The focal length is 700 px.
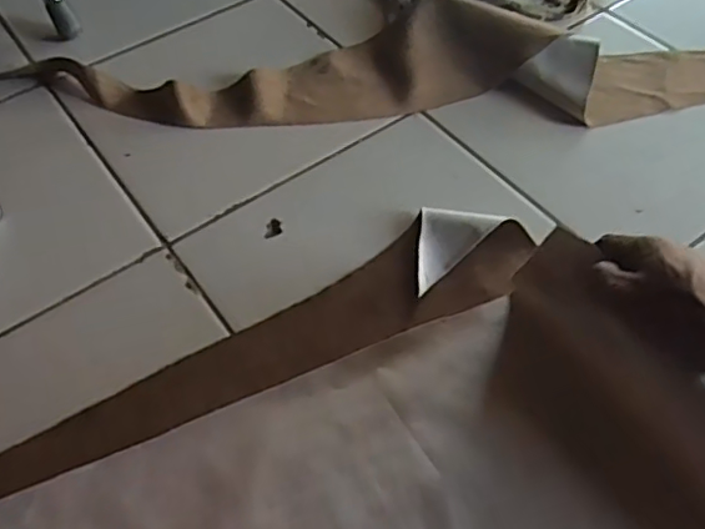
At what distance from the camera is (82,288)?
2.060ft

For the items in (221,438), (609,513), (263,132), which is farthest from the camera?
(263,132)

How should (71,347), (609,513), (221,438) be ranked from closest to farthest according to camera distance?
(609,513)
(221,438)
(71,347)

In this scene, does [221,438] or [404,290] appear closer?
[221,438]

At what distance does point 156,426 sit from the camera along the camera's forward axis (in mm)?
551

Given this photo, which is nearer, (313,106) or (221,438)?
(221,438)

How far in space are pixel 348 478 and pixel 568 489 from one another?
0.155m

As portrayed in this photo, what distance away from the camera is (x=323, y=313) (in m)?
0.601

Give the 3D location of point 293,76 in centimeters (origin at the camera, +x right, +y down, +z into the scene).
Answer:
(-6.5, -21.0, 77.5)

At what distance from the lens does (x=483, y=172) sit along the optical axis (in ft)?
2.221

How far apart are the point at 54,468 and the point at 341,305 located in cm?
24.7

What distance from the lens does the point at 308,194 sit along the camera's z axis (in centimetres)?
67.5

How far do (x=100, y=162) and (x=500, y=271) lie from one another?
1.353ft

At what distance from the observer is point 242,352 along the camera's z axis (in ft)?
1.919

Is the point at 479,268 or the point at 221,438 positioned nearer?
the point at 221,438

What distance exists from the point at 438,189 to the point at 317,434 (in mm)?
264

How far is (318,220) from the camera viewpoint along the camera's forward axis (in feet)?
2.162

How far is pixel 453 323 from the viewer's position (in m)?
0.584

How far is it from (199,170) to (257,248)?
0.118 meters

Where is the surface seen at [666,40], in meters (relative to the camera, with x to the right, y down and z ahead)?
(0.381, -0.271, 0.815)

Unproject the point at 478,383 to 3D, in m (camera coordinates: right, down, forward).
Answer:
(0.099, 0.092, 0.552)

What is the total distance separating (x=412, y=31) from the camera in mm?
786

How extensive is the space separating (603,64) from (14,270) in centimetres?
64.2
